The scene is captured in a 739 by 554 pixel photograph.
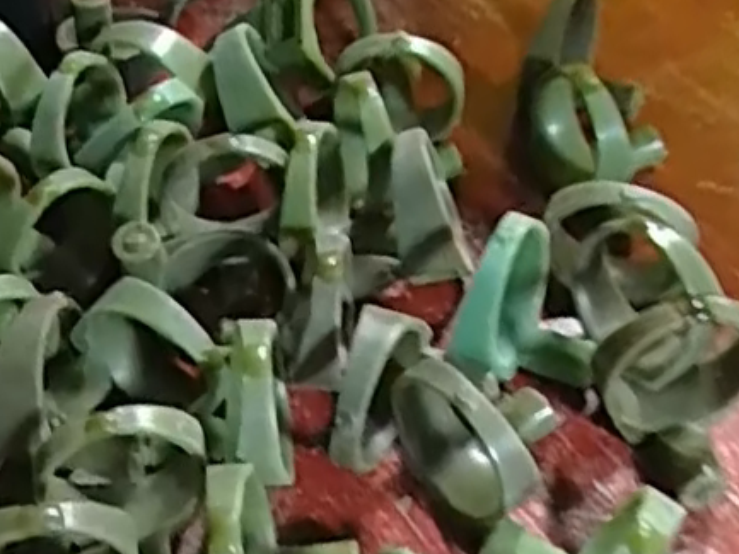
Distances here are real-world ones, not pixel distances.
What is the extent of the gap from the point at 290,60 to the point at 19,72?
57 mm

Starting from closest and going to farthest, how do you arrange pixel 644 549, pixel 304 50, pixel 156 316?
pixel 644 549 → pixel 156 316 → pixel 304 50

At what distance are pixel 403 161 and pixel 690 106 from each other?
80mm

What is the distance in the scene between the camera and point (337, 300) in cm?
16.3

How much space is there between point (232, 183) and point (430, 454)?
0.08 meters

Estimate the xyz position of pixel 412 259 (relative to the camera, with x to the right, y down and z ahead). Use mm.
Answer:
(8, -3, 183)

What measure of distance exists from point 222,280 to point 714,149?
0.351ft

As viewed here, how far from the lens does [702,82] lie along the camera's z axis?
0.765ft

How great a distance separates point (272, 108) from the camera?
199 mm

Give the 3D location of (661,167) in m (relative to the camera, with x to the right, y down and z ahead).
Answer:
(0.060, -0.023, 0.215)

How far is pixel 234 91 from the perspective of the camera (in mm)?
200

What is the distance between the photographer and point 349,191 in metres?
0.21

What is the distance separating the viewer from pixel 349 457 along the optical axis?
160 millimetres

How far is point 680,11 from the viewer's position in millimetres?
251

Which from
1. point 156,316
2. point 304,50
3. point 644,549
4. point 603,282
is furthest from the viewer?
point 304,50

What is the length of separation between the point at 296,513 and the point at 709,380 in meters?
0.07

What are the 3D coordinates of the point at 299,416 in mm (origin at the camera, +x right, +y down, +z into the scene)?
(-13, 25, 181)

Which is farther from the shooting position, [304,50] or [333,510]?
[304,50]

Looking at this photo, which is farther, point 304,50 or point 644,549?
point 304,50

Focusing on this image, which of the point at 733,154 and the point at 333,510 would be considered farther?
the point at 733,154

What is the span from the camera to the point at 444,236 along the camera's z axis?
0.18m

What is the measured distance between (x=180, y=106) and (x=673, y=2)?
128mm

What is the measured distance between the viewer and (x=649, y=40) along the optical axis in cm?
24.1
